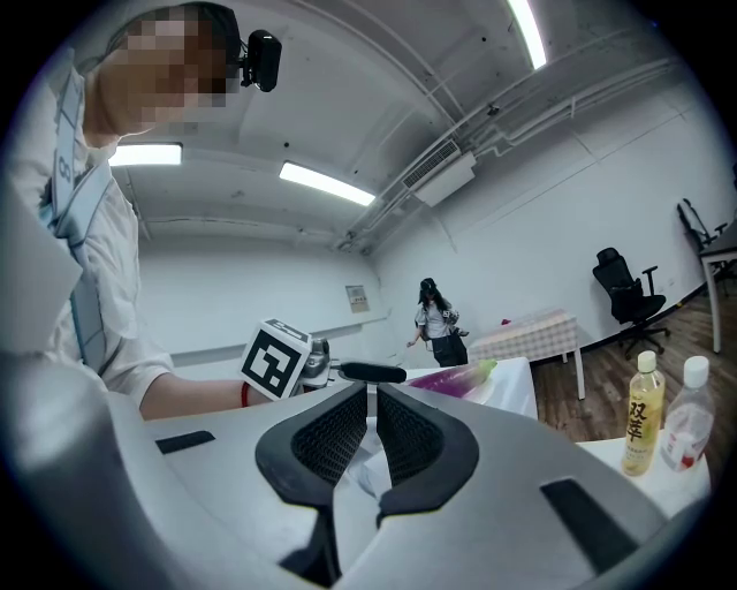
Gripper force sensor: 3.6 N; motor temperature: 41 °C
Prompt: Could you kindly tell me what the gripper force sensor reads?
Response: It reads 3.6 N.

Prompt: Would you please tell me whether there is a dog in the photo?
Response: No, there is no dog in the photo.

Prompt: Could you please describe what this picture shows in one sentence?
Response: A wide-angle view over a gripper with black fingers shows a white-walled room with a person in a light shirt close by on the left, another person standing in the background, tables, office chairs and two bottles on the right.

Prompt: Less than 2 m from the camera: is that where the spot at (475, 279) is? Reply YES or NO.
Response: NO

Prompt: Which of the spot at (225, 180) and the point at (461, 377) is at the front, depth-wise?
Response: point at (461, 377)

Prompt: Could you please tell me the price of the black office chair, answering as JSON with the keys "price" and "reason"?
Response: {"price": null, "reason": "The price can't be told from the photo."}

